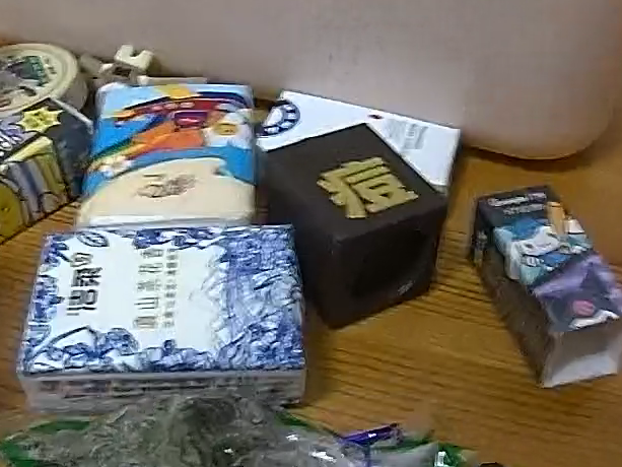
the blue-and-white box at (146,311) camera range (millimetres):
170
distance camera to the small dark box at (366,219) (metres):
0.18
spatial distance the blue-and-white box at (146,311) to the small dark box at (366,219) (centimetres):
6
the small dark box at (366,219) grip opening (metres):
0.04
